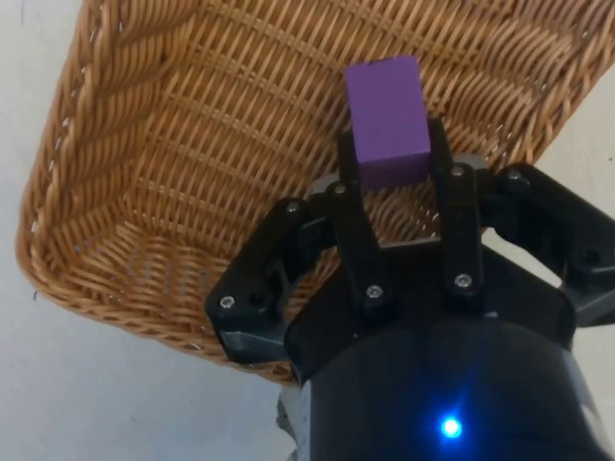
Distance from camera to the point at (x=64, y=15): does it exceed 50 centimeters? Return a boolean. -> False
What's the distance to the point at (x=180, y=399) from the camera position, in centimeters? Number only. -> 42.8
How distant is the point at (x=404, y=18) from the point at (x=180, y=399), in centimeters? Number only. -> 30.1
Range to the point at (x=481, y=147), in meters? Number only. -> 0.275
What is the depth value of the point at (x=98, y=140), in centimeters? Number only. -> 27.0
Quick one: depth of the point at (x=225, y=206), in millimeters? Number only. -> 323
